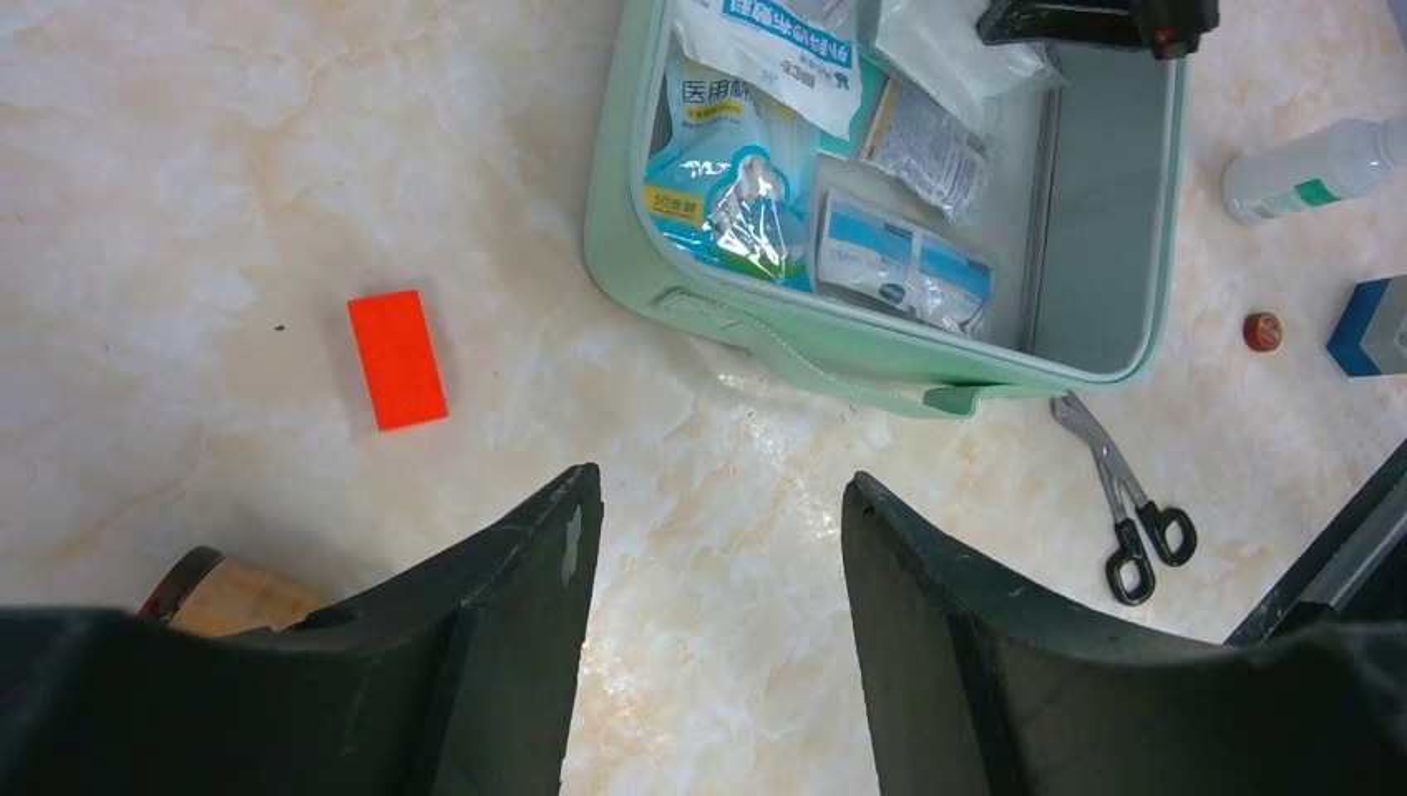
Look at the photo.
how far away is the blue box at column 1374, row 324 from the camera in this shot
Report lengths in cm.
48
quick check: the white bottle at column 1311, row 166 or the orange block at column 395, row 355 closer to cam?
orange block
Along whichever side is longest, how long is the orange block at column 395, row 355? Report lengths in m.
0.05
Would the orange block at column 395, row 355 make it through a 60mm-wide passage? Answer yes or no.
yes
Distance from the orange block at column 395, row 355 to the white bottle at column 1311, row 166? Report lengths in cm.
51
